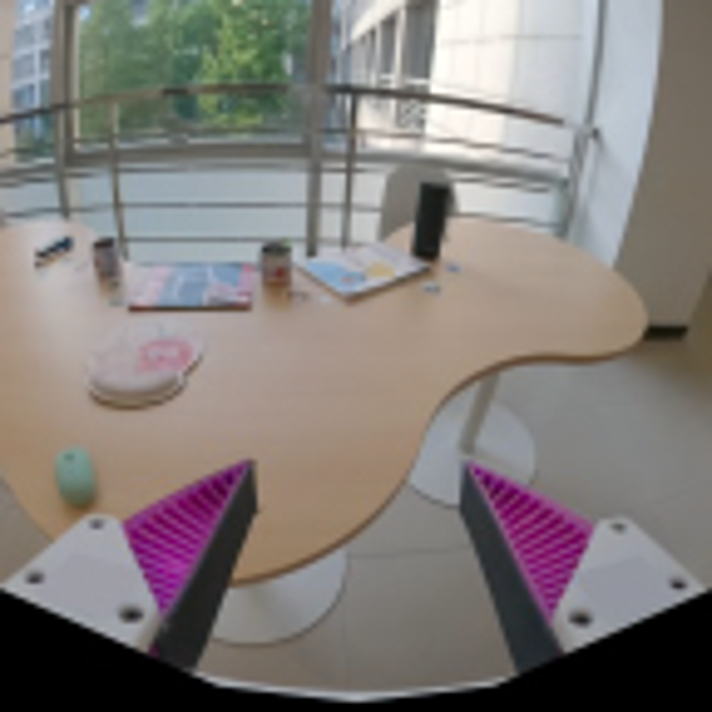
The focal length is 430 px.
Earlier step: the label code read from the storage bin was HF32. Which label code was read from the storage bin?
The storage bin's label code was HF32.
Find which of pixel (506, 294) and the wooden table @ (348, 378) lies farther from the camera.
Pixel (506, 294) is more distant.
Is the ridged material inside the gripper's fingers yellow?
No, it's magenta.
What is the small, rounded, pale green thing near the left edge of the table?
It looks like a computer mouse.
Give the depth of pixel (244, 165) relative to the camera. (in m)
2.10 m, roughly.
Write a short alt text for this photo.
Gripper facing a curvy table by a window
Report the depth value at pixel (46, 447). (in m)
I'd say 0.53 m.
